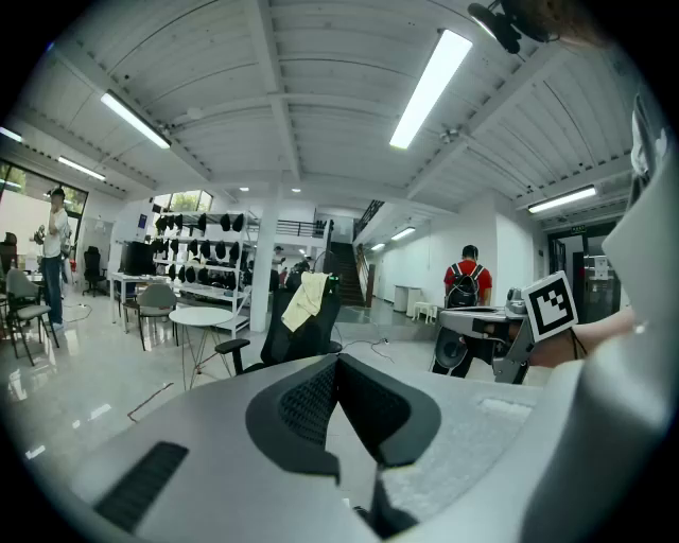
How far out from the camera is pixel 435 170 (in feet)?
5.987

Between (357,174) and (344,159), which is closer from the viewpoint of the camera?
(344,159)

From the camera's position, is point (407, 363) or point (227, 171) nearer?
point (407, 363)

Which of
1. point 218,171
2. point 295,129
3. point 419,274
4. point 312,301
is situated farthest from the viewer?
point 419,274

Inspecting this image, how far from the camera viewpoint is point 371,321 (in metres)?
2.953

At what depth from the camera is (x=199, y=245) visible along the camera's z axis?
201.9cm

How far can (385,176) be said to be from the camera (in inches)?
98.86

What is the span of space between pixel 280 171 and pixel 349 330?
10.445 feet

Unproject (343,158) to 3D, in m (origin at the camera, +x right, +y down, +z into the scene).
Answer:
(0.084, -1.796, 2.190)

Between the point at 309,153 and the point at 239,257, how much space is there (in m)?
1.884

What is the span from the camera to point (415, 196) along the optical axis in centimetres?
274.8

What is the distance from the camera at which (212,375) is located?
45.59 inches

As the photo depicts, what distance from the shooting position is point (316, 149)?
6.593 ft

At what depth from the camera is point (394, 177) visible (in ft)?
8.161

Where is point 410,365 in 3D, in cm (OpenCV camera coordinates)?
(97.9, 125.4, 189.1)

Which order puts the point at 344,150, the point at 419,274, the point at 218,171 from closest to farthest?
1. the point at 344,150
2. the point at 218,171
3. the point at 419,274

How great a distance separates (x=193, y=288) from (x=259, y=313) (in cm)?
114.3

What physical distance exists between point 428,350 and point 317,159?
3662 millimetres

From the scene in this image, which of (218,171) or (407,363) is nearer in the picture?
(407,363)

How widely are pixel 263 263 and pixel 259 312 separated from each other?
32.73 inches

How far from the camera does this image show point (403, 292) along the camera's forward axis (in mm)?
4406

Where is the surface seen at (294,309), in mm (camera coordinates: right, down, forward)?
(-316, 263, 1127)

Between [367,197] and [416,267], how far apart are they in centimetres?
266.2
